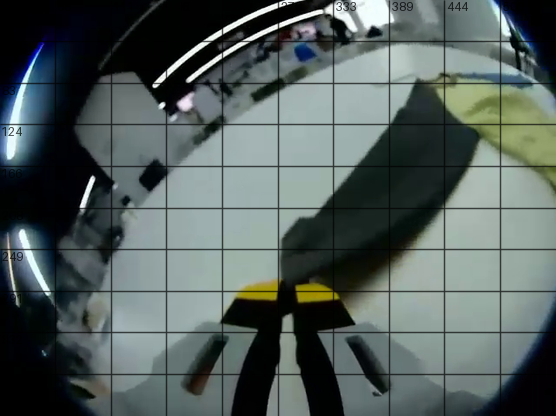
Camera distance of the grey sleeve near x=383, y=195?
15.8 cm.
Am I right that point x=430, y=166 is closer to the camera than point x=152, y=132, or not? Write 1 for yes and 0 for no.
1
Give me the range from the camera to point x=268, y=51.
It's roughly 459.0 cm from the lens.
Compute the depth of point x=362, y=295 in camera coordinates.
Close to 12.2 cm.
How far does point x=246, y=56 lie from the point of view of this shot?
500.1 cm.
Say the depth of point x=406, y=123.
The depth is 20.9 cm.
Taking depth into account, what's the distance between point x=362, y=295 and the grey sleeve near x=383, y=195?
approx 9.3 cm
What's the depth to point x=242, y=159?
Depth: 41.8 cm.
